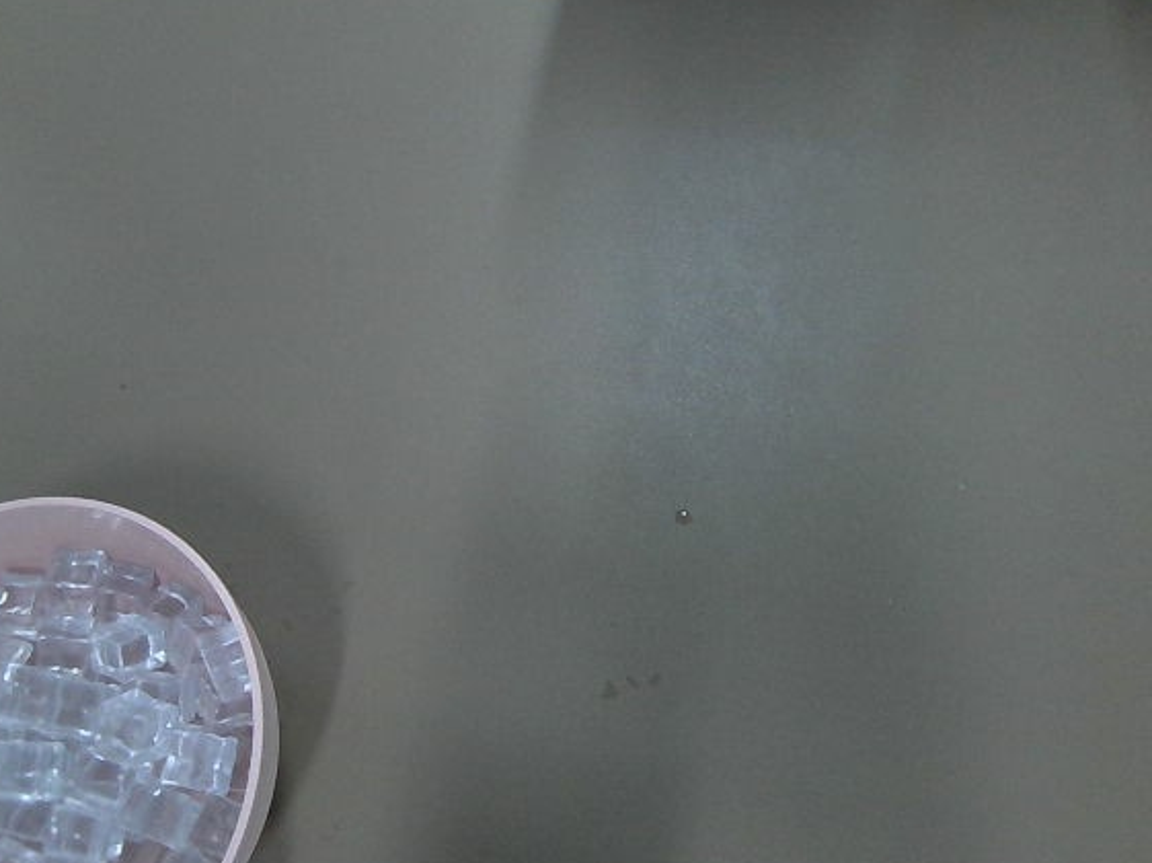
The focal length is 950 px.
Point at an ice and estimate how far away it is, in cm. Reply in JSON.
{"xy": [200, 759], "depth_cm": 38.3}
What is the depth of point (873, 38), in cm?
51.9
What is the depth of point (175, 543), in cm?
37.1
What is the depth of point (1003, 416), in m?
0.442
